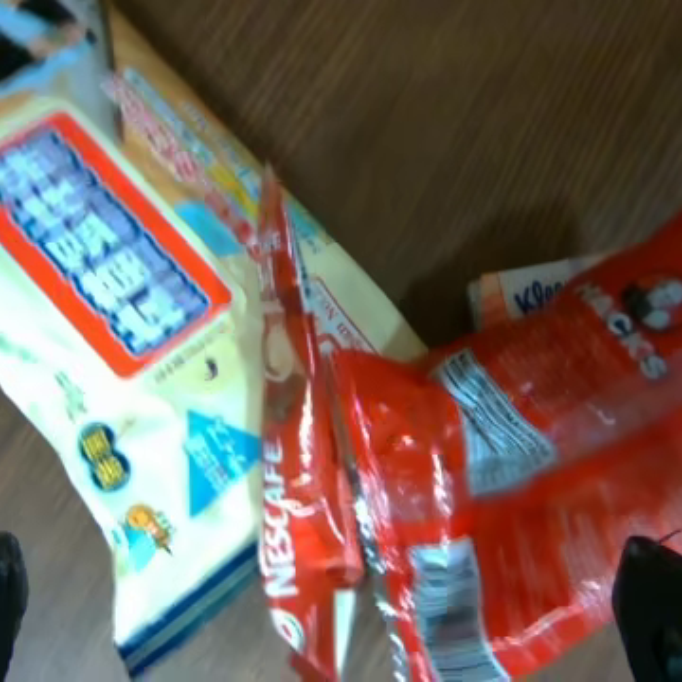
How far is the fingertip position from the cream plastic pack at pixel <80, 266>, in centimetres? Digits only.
12.4
